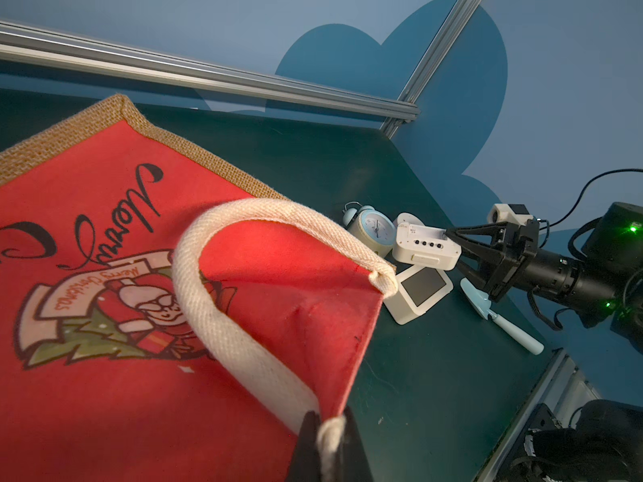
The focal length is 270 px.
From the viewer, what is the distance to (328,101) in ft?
2.106

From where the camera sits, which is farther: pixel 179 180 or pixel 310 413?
pixel 179 180

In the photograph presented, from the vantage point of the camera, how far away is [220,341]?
0.369ft

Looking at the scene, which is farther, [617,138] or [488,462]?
[617,138]

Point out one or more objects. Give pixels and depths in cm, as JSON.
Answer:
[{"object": "pale blue scoop", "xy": [502, 323], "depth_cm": 55.2}, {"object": "dark screen", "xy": [420, 288], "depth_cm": 45.1}, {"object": "white slab-shaped alarm clock", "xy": [423, 248], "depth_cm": 38.0}]

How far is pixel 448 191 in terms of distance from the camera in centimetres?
75.0

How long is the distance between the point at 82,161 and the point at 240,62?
1.401 feet

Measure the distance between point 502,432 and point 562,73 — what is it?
2.067 feet

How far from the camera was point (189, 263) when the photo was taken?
13.8 centimetres

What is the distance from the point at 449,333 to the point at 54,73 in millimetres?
718

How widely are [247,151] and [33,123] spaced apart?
0.910 feet

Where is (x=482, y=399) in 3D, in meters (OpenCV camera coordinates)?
(0.269, 0.248, 0.431)

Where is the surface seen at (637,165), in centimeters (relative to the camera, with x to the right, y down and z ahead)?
(55.4, -12.4, 47.5)

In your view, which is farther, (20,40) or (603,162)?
(603,162)

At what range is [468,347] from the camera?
48.2 centimetres

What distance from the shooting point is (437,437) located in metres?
0.359

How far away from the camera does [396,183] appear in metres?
0.685

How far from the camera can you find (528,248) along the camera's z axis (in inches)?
12.55
